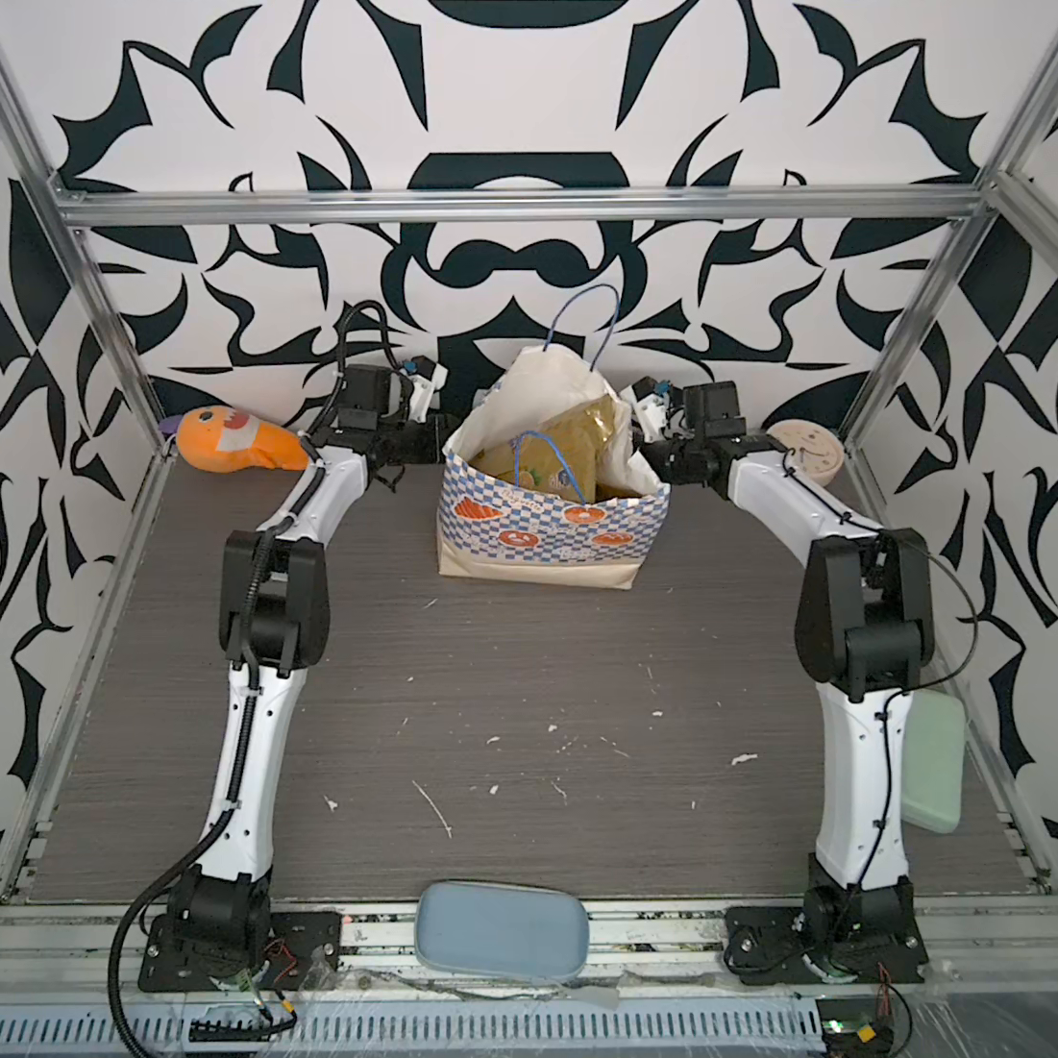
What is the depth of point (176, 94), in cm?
86.0
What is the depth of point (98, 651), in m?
1.041
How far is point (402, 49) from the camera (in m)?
0.824
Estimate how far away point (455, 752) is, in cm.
89.7
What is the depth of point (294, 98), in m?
0.863
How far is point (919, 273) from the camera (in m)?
1.056
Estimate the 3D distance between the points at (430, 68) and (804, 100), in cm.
44.9
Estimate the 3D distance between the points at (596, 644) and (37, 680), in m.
0.732
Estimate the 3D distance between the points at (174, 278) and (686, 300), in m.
0.750
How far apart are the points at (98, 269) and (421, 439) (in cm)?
52.5
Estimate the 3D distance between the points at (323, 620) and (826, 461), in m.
0.857
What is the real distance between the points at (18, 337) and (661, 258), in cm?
85.8
